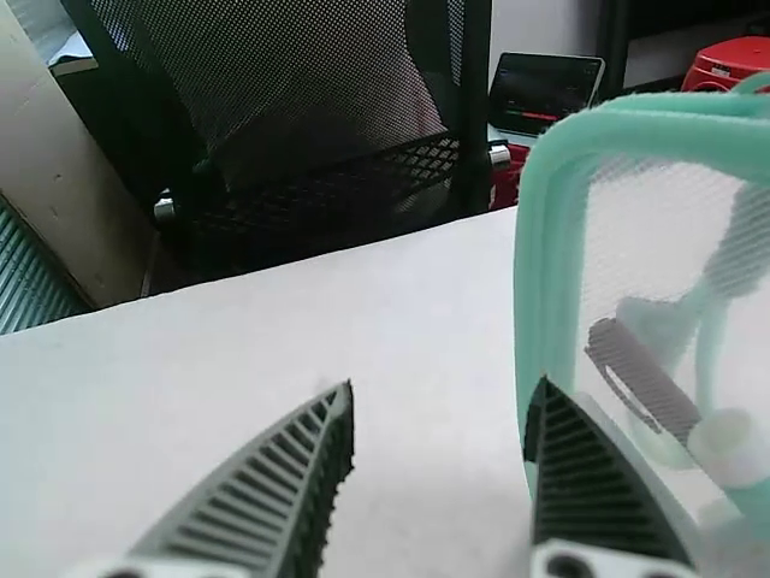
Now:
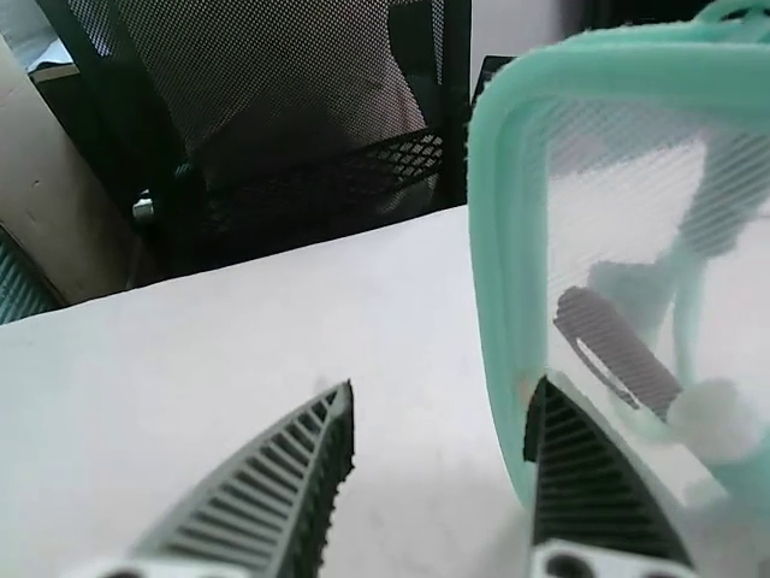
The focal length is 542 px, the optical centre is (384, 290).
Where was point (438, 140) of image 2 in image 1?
[455, 143]
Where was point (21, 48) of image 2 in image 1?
[41, 41]
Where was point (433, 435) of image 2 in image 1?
[451, 443]
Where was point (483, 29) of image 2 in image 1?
[500, 25]
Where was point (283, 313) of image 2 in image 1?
[303, 317]
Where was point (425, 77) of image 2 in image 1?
[442, 77]
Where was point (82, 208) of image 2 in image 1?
[101, 203]
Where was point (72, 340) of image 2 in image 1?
[99, 339]
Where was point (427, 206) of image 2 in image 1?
[443, 209]
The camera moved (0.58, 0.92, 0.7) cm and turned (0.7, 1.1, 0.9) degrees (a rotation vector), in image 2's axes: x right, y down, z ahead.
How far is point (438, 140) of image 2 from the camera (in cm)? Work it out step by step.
Same point in image 1: (455, 143)
Lens distortion: small
With the camera's turn undone = (455, 143) rotated by (-0.7, -1.1, -0.9) degrees = (442, 149)
Shift in y = 149 - 140 = 9 px, too small to triangulate
Depth ≈ 73.1 cm
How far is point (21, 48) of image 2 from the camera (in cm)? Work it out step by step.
Same point in image 1: (41, 41)
Lens distortion: small
With the camera's turn undone = (41, 41) rotated by (-0.7, -1.1, -0.9) degrees = (24, 51)
Shift in x = 24 - 21 = 3 px, too small to triangulate
Depth ≈ 132.3 cm
